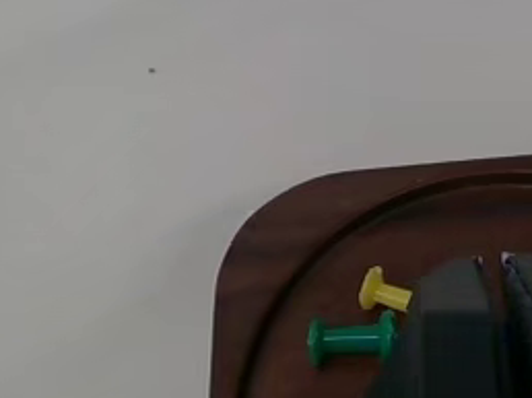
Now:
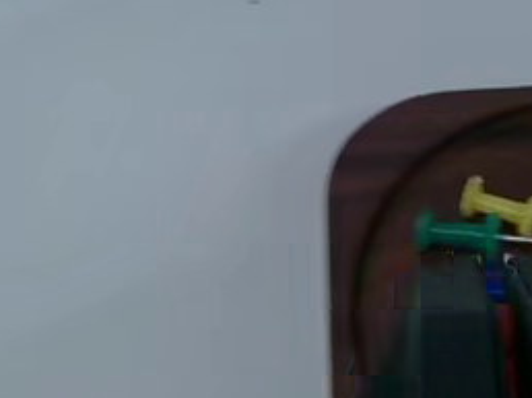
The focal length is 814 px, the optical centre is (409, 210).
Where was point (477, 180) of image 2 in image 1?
[377, 271]
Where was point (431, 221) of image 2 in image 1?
[323, 329]
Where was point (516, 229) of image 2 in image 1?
hidden
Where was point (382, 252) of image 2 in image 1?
[270, 355]
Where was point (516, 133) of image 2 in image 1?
[424, 215]
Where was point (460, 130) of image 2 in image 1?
[364, 214]
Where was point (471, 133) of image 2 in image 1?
[375, 216]
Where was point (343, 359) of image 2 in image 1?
out of view
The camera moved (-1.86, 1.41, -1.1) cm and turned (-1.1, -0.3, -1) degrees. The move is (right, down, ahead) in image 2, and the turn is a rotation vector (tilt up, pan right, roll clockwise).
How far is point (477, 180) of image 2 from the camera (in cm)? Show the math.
In image 1: (377, 271)
Lens distortion: small
Corrected for the turn = (377, 271) rotated by (1.1, 0.3, 1) degrees = (380, 255)
Parallax in x = 380 − 477 = -97 px
Pixels from centre = 380 − 409 = -29 px
Depth = (focal length × move right − pixels from centre × move ahead) ÷ parallax = (814 × (-1.86) − (-29) × (-1.1)) ÷ (-97) = (-1514.04 − 31.9) ÷ (-97) = -1545.94 ÷ (-97) = 15.9 cm
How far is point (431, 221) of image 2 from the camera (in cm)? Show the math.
In image 1: (323, 329)
Lens distortion: small
Corrected for the turn = (323, 329) rotated by (1.1, 0.3, 1) degrees = (326, 312)
Parallax in x = 326 − 431 = -105 px
Pixels from centre = 326 − 409 = -83 px
Depth = (focal length × move right − pixels from centre × move ahead) ÷ parallax = (814 × (-1.86) − (-83) × (-1.1)) ÷ (-105) = (-1514.04 − 91.3) ÷ (-105) = -1605.34 ÷ (-105) = 15.3 cm
